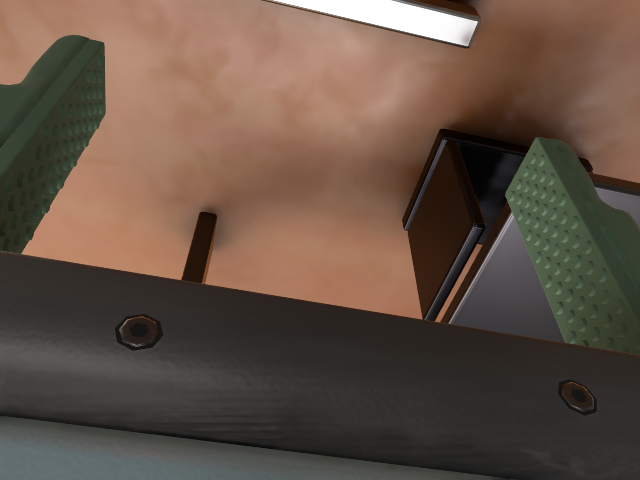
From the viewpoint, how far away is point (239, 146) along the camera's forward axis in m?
0.285

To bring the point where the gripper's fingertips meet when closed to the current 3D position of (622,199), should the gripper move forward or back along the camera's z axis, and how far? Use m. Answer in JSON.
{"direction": "forward", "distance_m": 0.046}

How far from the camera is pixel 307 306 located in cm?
6.8

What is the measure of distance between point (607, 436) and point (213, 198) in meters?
0.262

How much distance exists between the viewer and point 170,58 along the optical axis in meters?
0.255

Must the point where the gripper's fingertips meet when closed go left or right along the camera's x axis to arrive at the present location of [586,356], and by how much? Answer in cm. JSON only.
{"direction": "right", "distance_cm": 3.3}

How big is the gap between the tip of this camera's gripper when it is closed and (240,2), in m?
0.119

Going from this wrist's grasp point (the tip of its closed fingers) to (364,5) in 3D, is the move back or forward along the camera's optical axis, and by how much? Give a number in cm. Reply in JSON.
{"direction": "forward", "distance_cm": 7.7}

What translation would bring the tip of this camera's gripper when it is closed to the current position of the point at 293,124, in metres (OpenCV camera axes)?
(-0.014, -0.026, 0.127)

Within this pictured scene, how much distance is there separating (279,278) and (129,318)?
0.285m

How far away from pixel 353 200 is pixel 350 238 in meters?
0.027

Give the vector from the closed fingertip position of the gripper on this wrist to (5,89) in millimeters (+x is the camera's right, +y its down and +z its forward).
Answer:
(-61, 1, -40)

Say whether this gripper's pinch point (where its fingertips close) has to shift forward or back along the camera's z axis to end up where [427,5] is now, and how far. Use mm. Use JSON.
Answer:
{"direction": "forward", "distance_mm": 77}

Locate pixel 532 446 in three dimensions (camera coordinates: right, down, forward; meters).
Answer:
(0.022, 0.022, 0.060)

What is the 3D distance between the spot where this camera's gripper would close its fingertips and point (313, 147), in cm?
13.6

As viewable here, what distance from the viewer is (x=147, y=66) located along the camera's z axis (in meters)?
0.258

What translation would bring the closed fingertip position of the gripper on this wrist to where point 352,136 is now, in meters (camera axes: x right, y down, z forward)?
(0.015, -0.021, 0.131)

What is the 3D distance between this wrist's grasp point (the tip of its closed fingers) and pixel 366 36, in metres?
0.116

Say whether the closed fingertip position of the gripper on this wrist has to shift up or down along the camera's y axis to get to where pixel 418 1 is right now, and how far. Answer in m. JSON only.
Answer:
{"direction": "up", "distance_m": 0.065}

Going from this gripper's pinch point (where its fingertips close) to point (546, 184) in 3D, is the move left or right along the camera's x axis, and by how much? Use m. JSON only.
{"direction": "right", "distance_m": 0.055}
